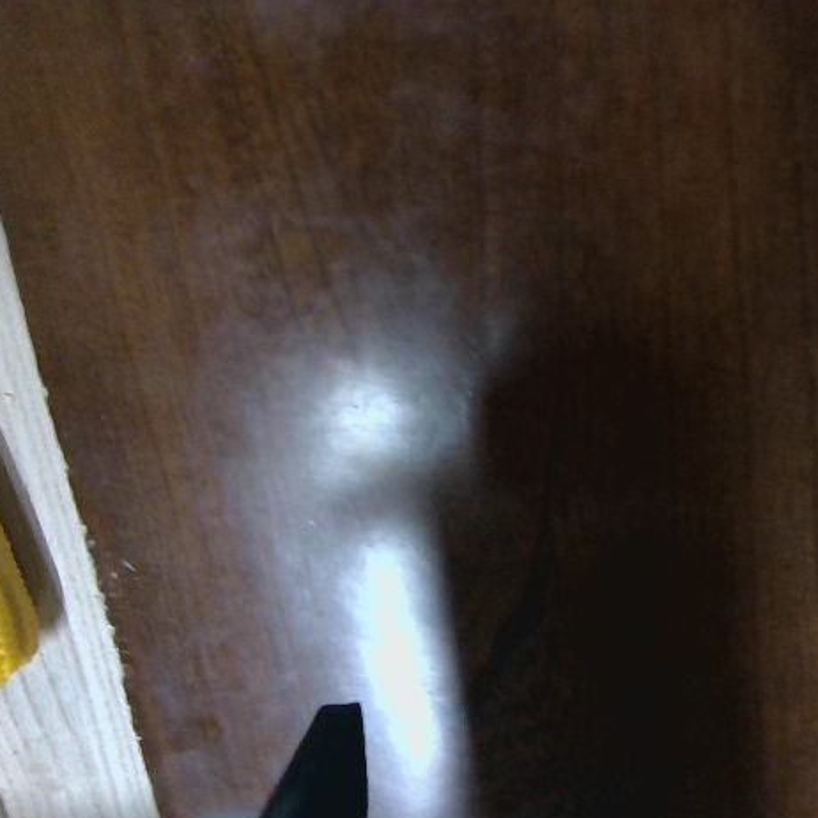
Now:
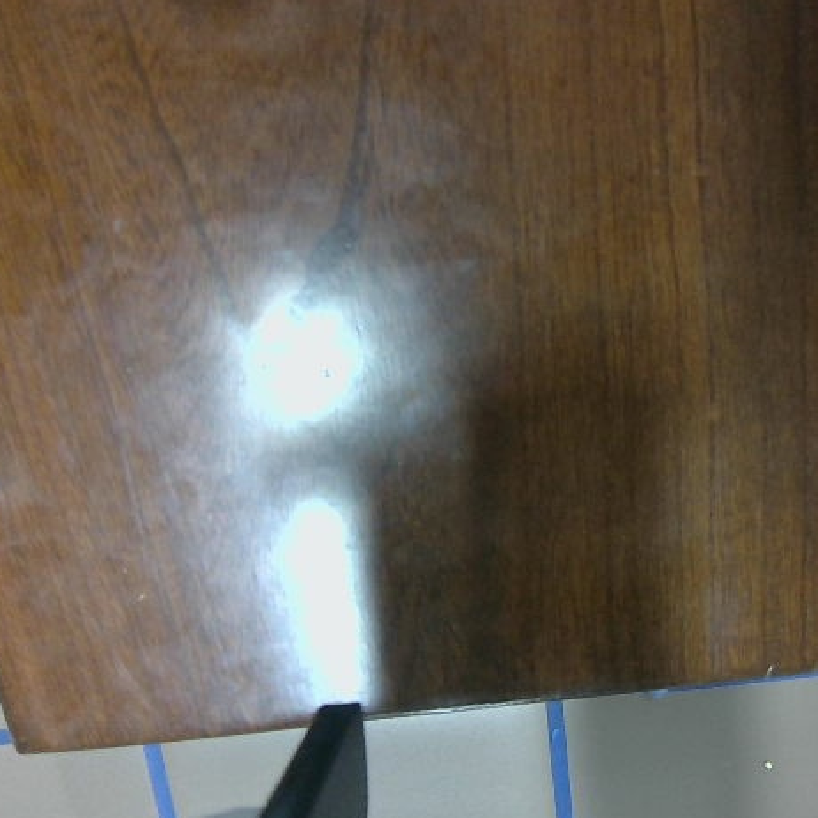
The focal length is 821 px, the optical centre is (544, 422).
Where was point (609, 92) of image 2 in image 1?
[773, 495]
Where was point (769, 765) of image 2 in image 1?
out of view
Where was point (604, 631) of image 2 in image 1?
out of view
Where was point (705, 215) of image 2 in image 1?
out of view
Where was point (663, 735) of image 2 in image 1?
out of view
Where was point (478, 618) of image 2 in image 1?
out of view
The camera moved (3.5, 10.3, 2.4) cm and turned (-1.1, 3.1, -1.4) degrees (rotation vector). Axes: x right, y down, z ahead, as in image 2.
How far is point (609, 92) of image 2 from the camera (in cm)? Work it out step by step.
Same point in image 1: (773, 495)
Lens distortion: small
Without the rotation = (773, 495) rotated by (1.1, -3.1, 1.4) degrees = (724, 483)
Shift in y = 483 − 92 = 391 px
Pixels from centre = 483 − 422 = 61 px
Depth = (focal length × move down − pixels from centre × move ahead) ÷ shift = (821 × 10.3 − 61 × 2.4) ÷ 391 = (8456.3 − 146.4) ÷ 391 = 8309.9 ÷ 391 = 21.3 cm
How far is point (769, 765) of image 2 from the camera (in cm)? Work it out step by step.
Same point in image 1: out of view, so can't triangulate
Depth ≈ 50.3 cm
